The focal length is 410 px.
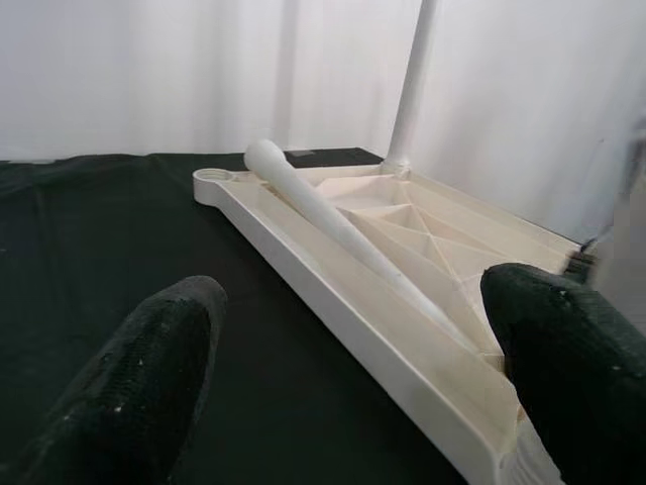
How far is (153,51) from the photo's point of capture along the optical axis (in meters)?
0.61

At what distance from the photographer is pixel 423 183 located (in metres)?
0.61

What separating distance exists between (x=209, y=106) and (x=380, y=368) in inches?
22.83

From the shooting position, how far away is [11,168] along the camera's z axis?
562 mm

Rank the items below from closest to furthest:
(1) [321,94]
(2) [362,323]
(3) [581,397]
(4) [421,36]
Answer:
(3) [581,397], (2) [362,323], (4) [421,36], (1) [321,94]

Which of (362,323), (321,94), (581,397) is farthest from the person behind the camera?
(321,94)

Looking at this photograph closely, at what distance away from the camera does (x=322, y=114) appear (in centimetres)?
82.0

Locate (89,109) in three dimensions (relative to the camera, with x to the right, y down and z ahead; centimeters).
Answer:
(-34.7, -19.2, 59.9)

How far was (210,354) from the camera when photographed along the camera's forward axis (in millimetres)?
87

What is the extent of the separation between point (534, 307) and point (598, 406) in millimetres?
20

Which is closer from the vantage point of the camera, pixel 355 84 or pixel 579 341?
pixel 579 341

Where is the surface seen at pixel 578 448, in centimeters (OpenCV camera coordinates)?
(4.0, 3.3, 6.5)

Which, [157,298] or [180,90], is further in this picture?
[180,90]

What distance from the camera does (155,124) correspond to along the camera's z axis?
66.3 cm

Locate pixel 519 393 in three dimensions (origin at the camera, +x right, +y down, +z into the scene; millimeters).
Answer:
(39, 31, 83)

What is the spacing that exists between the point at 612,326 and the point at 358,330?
0.22 meters

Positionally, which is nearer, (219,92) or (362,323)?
(362,323)

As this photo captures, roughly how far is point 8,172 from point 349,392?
1.814 feet

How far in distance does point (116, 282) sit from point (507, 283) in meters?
0.36

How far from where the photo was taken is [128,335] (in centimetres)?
6.8

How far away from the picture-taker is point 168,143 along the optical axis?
68.9 centimetres

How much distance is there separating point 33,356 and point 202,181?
26.5 centimetres

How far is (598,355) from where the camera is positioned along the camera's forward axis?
0.06 metres
